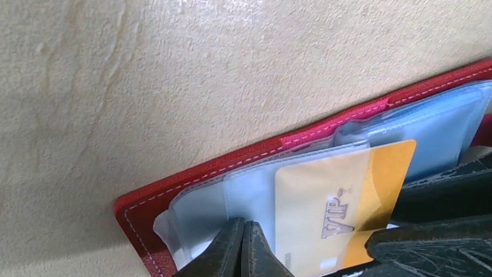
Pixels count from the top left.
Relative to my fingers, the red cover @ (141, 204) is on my left.
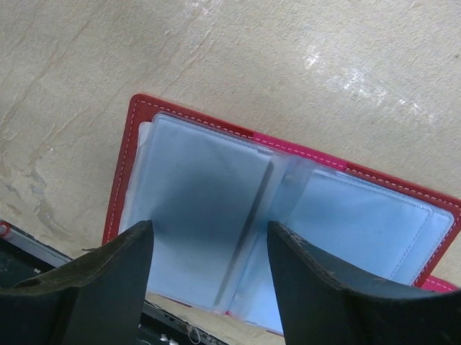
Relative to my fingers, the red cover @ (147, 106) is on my left.
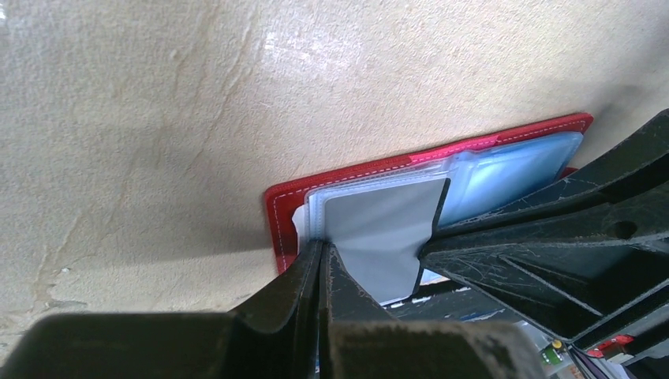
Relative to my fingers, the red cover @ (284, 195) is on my left.
